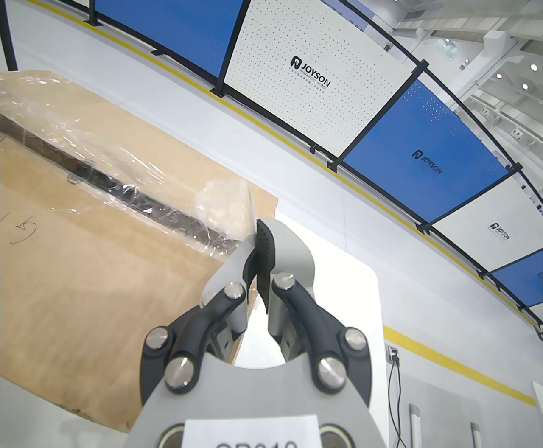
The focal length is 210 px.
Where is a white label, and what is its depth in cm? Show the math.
Pixel: (281, 431)
Opposite edges: (183, 431), (319, 431)
Size in the image = 319 - 183 = 136 px
Actual size ≈ 3.2 cm
Depth = focal length * actual size / size in the image = 210 * 3.2 / 136 = 4.9 cm
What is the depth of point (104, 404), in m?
0.105
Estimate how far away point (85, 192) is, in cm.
15.3
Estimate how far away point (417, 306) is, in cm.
165.3
